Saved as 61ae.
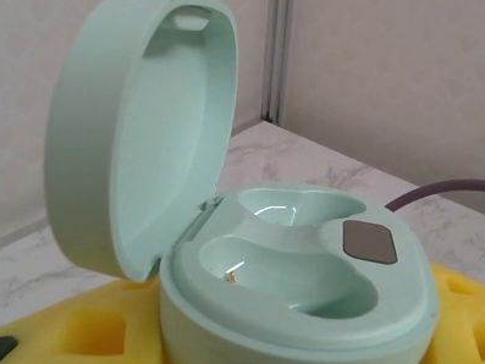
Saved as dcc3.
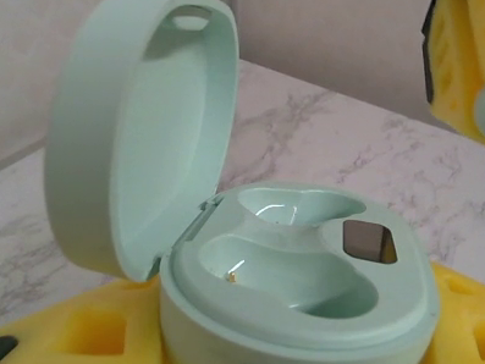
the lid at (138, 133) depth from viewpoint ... 2.9 inches
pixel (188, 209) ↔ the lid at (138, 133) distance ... 0.8 inches
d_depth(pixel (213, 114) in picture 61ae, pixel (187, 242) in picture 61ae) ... 1.1 inches
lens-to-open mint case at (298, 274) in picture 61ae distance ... 2.8 inches
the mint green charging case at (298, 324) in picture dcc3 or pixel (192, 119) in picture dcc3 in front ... the mint green charging case at (298, 324) in picture dcc3
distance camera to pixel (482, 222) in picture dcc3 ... 20.7 inches
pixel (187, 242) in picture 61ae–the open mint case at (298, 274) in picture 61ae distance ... 0.7 inches
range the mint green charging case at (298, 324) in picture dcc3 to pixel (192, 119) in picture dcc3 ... 2.1 inches
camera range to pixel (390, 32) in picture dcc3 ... 28.0 inches
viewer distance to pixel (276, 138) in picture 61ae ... 34.1 inches
